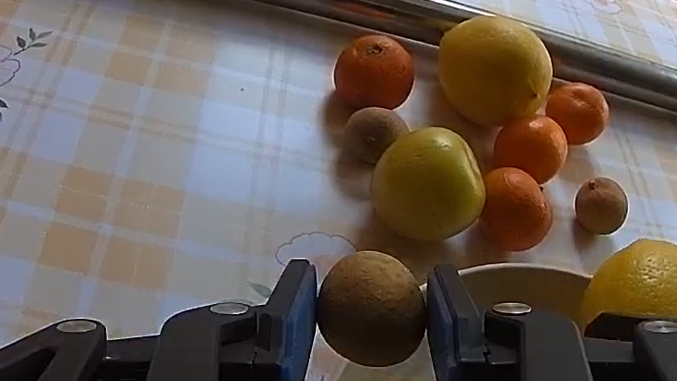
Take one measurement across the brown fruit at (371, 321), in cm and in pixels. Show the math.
Physical size ~ 2.4 cm
Edges: (371, 251), (371, 365)
Apparent size = 365 - 251 = 114 px
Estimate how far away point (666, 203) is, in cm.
37.4
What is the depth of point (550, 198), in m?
0.35
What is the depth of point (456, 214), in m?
0.28
